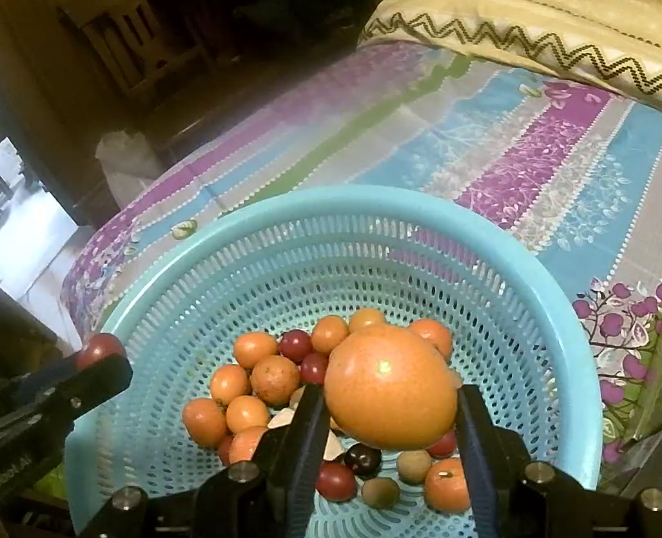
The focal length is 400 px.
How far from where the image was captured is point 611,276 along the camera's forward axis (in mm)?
304

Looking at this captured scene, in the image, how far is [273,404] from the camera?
0.306 m

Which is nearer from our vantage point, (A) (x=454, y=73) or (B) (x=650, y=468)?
(B) (x=650, y=468)

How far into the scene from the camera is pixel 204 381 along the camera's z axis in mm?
342

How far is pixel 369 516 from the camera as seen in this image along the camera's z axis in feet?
0.793

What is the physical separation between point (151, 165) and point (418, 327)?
1.280 m

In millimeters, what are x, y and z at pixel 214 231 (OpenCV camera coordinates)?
(-99, -33, 327)

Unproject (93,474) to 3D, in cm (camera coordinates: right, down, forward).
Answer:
(-17.4, 13.7, 21.6)

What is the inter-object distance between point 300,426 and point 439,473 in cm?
17.4

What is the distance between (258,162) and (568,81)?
1.759 ft

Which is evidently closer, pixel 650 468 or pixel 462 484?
pixel 650 468

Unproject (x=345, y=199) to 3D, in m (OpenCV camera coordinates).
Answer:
(0.011, -0.055, 0.311)

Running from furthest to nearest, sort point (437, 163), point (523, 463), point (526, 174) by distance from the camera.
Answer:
point (437, 163)
point (526, 174)
point (523, 463)

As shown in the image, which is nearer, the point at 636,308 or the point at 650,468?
the point at 650,468

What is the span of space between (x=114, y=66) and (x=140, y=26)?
0.510ft

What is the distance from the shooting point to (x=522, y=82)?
1.835 ft

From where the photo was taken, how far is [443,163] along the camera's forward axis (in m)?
0.466

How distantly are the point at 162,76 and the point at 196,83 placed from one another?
0.132m

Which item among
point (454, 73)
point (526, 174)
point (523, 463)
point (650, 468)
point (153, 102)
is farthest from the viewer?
point (153, 102)

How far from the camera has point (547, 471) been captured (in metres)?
0.067

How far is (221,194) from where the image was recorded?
539 mm

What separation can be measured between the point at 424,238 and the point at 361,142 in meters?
0.282

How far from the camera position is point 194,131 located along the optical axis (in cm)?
98.1
